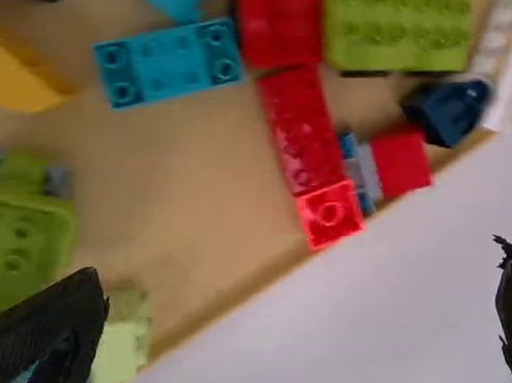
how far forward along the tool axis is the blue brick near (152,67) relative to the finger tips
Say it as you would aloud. Twelve centimetres.
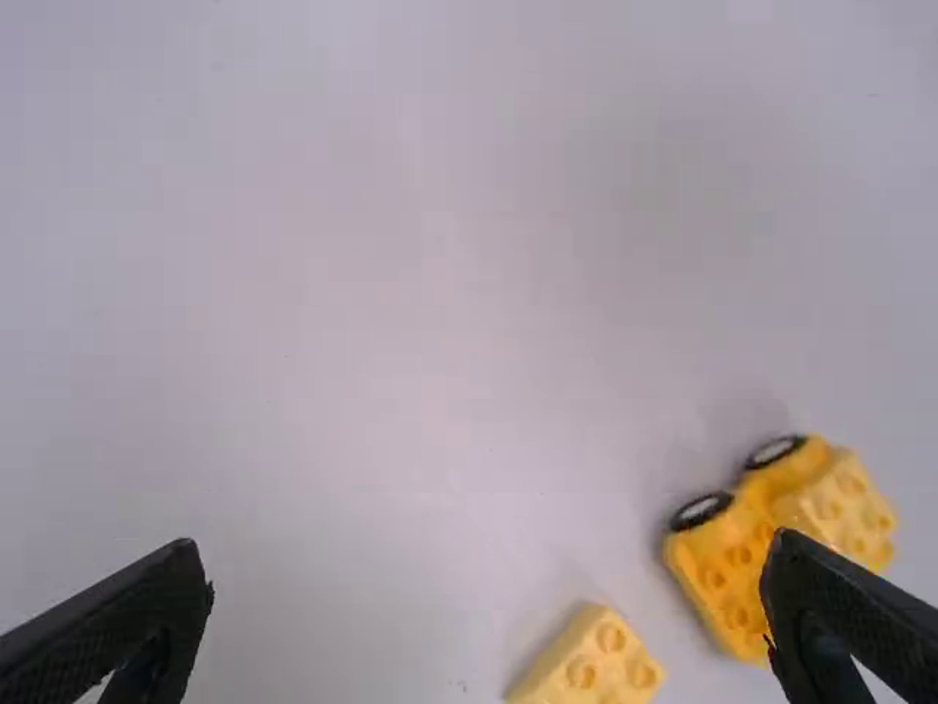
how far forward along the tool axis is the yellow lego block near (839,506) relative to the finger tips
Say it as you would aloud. Ten centimetres.
